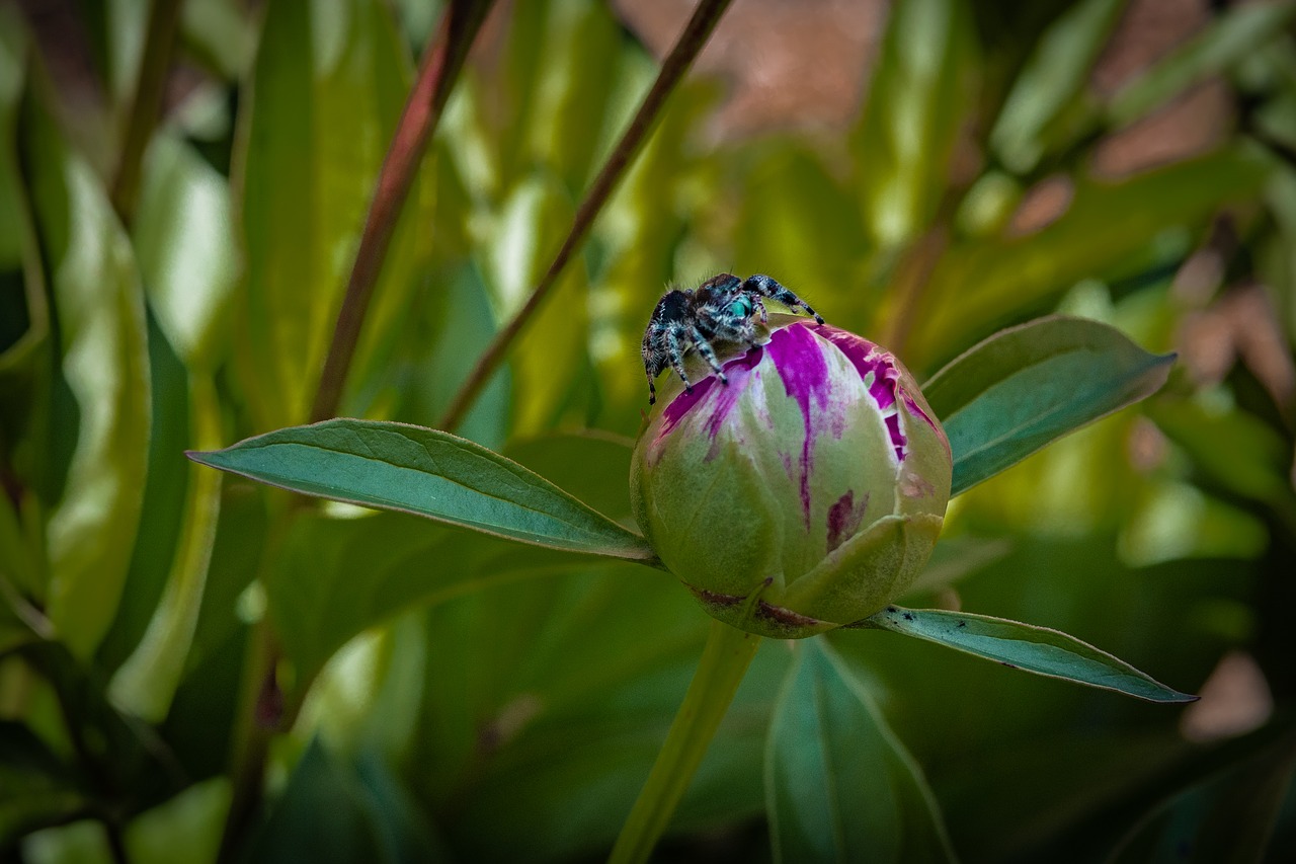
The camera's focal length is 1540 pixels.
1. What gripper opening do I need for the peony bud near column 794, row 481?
The peony bud near column 794, row 481: about 28 millimetres.
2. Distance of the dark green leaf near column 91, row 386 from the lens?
224 millimetres.
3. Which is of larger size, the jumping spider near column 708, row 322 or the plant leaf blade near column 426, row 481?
The plant leaf blade.
